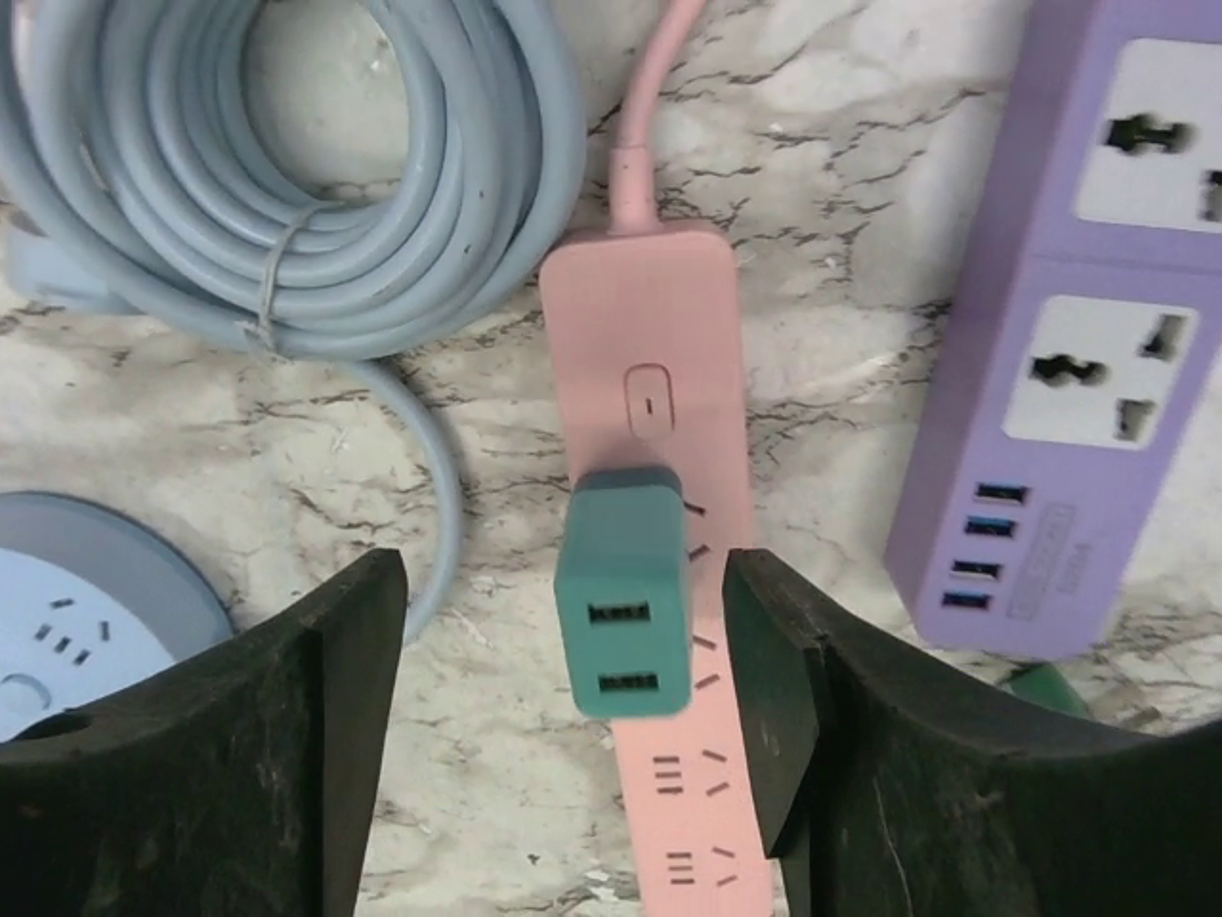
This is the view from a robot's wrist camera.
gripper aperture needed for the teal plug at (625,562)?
2.6 centimeters
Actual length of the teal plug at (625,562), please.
5.5 centimeters
